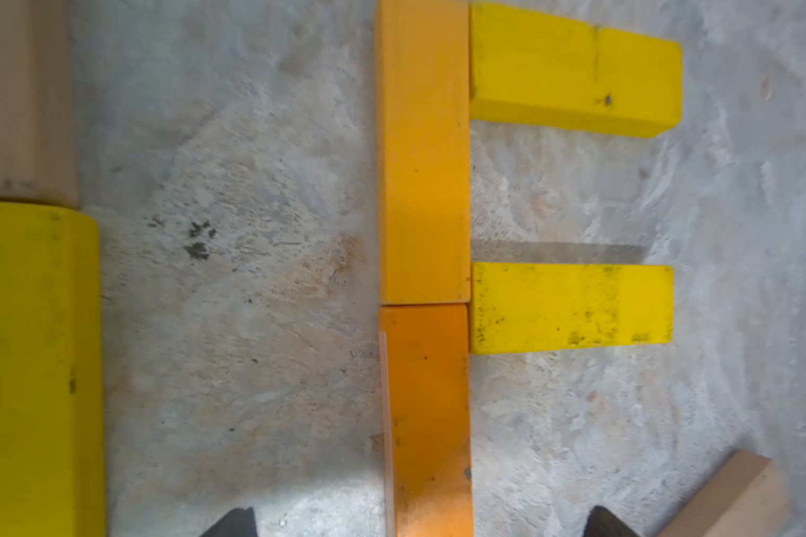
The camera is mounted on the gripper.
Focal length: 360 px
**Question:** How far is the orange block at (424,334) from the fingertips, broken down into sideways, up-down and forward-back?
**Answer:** 2 millimetres right; 32 millimetres up; 36 millimetres forward

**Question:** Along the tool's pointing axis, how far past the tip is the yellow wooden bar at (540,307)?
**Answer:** 49 millimetres

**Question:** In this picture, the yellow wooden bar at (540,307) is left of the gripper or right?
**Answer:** Right

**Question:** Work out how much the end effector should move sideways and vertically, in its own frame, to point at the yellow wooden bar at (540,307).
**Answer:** 43 millimetres right; 35 millimetres up

